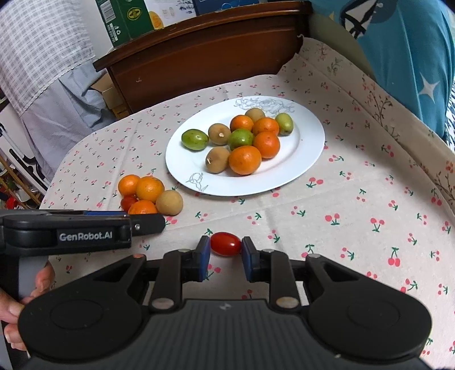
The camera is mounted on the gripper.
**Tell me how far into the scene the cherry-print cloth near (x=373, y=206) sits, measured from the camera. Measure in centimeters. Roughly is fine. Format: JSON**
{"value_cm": 16}

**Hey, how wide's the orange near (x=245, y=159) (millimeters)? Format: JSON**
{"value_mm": 33}

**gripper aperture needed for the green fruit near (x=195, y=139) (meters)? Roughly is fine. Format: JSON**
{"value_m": 0.04}

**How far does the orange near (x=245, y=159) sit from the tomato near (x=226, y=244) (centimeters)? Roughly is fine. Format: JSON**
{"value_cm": 9}

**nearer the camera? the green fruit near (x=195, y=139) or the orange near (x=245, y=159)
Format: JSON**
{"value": "orange"}

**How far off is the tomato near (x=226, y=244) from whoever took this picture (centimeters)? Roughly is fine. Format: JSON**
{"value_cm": 15}

